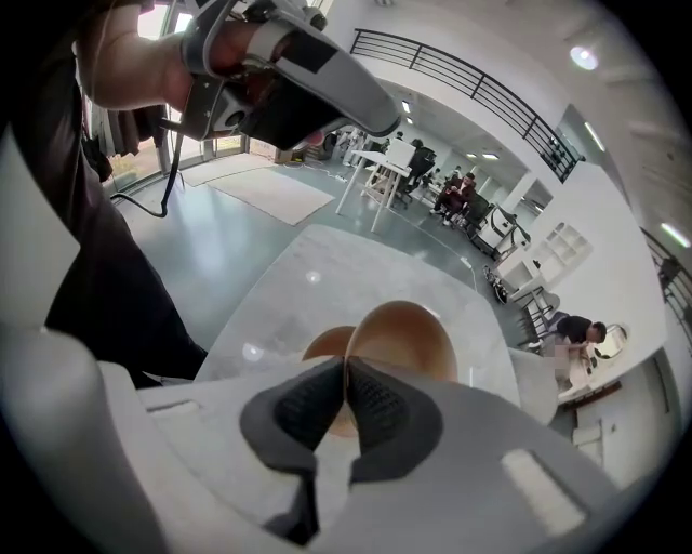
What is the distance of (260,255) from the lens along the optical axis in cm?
119.3

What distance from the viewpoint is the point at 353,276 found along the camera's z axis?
0.320 meters

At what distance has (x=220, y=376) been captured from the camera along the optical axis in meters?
0.145

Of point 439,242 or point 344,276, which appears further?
point 439,242

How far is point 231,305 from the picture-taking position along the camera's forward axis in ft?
2.941

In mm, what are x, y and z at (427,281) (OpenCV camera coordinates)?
(211, 17, 395)

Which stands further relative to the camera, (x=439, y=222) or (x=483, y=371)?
(x=439, y=222)

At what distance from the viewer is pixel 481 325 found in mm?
367

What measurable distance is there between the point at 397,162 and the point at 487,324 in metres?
1.773

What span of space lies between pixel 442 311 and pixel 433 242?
8.096ft

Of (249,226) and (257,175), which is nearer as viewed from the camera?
(249,226)

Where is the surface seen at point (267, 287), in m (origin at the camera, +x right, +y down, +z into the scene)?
(-0.124, 0.019, 0.243)

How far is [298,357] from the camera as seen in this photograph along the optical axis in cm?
19.5

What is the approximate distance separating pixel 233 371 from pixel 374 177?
9.811 feet

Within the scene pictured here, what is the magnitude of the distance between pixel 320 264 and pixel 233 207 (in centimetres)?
174.9

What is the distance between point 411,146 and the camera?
1.358 metres

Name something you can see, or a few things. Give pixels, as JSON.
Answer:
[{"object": "carried bowl", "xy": [407, 340]}]

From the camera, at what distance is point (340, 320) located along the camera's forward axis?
250mm
